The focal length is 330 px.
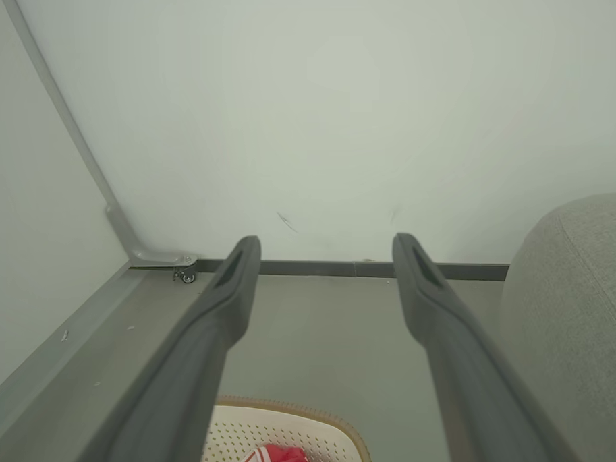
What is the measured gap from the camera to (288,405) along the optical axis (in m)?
0.455

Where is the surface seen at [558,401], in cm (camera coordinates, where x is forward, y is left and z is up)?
(30.6, -23.6, -16.0)

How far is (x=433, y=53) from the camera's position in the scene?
56.5cm

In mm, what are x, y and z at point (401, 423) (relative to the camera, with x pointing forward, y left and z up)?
(563, -159, -327)

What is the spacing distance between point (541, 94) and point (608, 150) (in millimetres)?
163

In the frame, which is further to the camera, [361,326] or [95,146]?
[95,146]

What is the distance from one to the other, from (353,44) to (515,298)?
48.8 centimetres

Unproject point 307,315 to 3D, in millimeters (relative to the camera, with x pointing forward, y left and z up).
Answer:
(803, 1, -201)

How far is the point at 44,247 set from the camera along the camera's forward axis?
2.503ft

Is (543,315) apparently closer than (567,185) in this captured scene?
Yes

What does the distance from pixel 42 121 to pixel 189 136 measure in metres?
0.347

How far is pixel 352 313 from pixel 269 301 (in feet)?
0.720

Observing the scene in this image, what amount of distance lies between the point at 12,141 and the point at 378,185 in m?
0.799

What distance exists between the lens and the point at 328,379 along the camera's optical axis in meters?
0.656

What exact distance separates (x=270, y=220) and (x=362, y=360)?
399mm

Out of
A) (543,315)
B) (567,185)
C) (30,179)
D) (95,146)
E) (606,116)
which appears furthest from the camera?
(95,146)

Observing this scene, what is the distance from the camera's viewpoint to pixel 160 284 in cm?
100.2

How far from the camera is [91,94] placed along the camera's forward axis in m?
0.791

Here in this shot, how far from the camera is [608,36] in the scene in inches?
19.12

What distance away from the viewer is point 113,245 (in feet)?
3.105

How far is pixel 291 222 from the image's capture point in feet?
2.784

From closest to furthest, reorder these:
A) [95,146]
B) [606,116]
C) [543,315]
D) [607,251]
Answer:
[607,251] < [543,315] < [606,116] < [95,146]

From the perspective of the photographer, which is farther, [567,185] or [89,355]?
[89,355]
